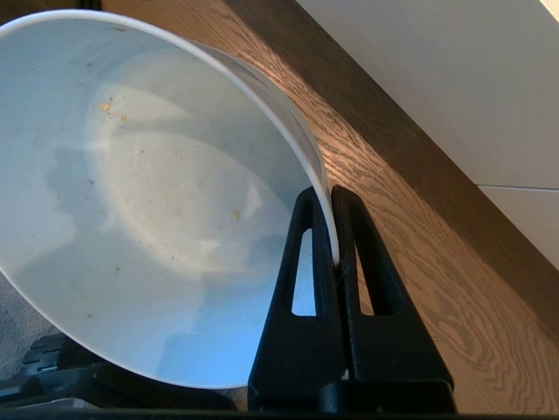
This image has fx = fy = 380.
From this vantage point, how far off is the spot at pixel (x=471, y=58) (cm)?
33.3 cm
How much distance separates the camera from the spot at pixel (x=435, y=320) (cm)?
69.3 cm
Give me the depth of the spot at pixel (x=362, y=19). (Unit: cm)
42.5 cm
Is it the case that the spot at pixel (x=445, y=90) is closer to the camera than the spot at pixel (x=507, y=343)?
Yes
is the spot at pixel (x=411, y=229) further away than 34 cm from cam
Yes
